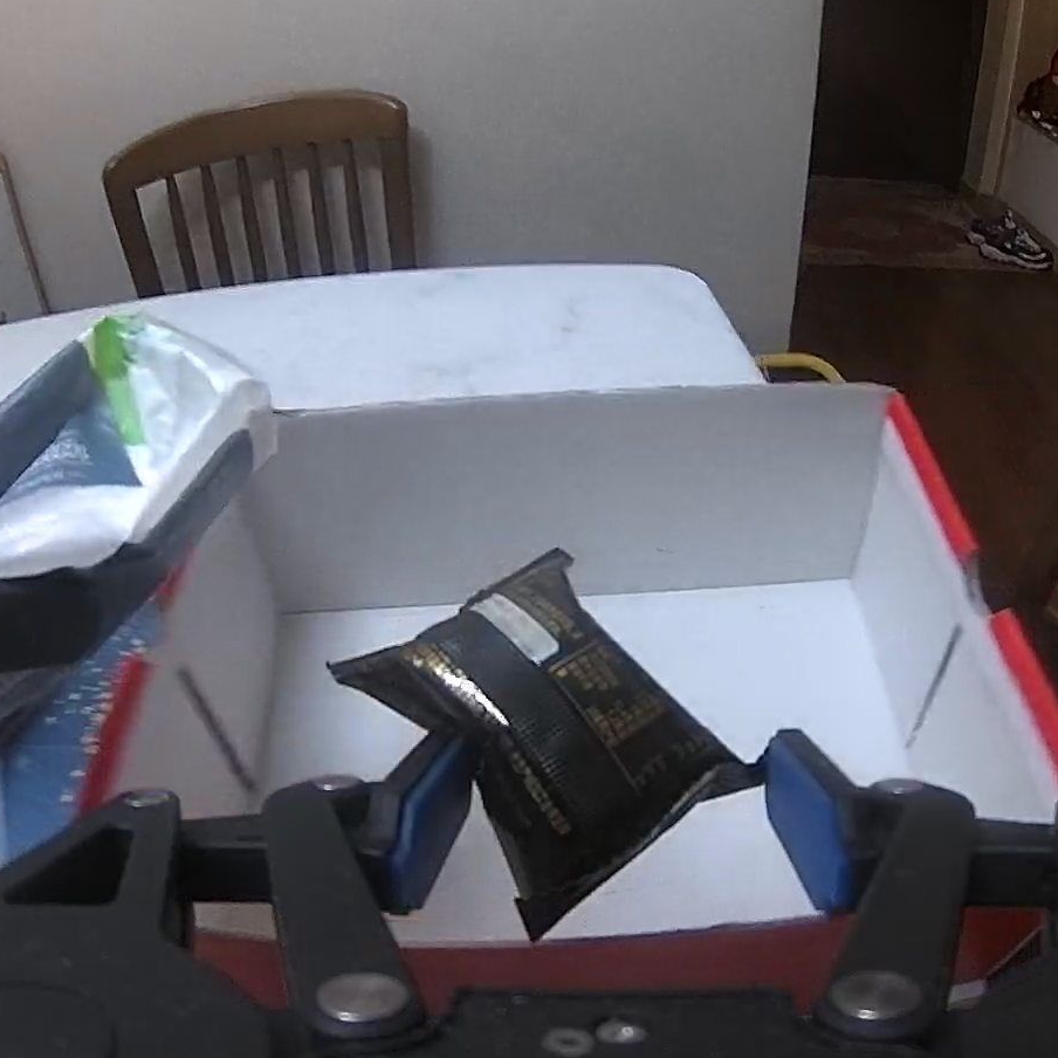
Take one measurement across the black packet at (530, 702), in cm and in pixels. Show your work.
Real size ≈ 5.1 cm
Edge pixels: (459, 608), (643, 851)
Size in the image = √((643 - 459)² + (851 - 608)²) = 305 px
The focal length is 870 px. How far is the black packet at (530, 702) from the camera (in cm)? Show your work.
Depth = focal length × real size / size in the image = 870 × 5.1 / 305 = 14.5 cm
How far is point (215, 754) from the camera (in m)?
0.29
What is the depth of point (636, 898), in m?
0.29
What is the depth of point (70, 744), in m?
0.33
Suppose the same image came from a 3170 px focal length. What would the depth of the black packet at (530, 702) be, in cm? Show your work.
Depth = focal length × real size / size in the image = 3170 × 5.1 / 305 = 53.0 cm
